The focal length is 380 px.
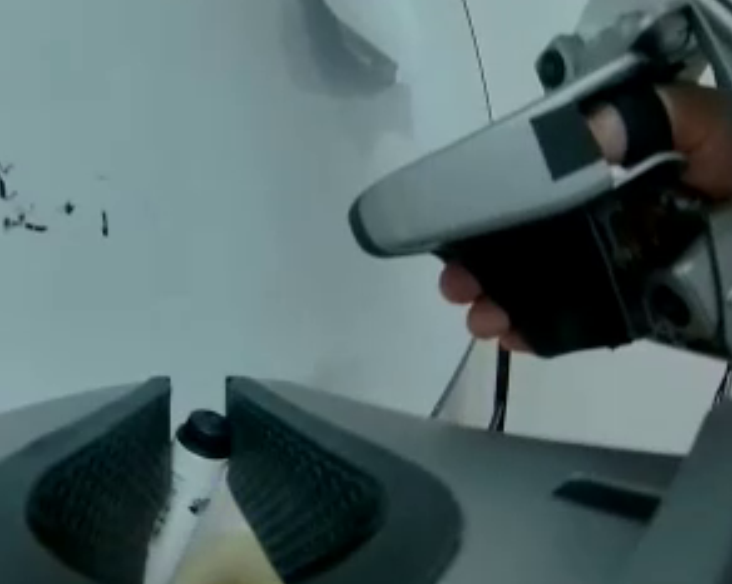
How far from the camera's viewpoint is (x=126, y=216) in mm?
125

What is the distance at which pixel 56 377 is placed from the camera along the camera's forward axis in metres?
0.107

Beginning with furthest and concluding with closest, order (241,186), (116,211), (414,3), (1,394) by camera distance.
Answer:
(414,3), (241,186), (116,211), (1,394)

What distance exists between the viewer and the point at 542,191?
115mm

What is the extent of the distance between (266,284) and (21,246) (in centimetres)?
13.3

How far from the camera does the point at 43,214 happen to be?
9.4 centimetres

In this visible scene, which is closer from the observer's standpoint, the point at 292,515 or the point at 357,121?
the point at 292,515

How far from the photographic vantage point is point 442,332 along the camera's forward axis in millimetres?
538

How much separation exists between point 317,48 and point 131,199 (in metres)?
0.195

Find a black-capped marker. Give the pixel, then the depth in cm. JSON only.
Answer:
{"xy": [191, 487], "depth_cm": 10.8}

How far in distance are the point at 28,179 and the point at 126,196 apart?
1.61 inches

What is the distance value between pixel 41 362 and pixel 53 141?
8.2cm

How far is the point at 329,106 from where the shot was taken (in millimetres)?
260

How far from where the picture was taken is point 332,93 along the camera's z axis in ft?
0.864

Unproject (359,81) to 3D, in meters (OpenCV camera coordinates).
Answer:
(0.006, -0.177, 0.305)

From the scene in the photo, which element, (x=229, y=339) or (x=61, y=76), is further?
(x=229, y=339)

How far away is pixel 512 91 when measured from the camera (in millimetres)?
1014

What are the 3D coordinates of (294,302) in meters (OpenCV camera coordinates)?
(-0.042, 0.007, 0.235)
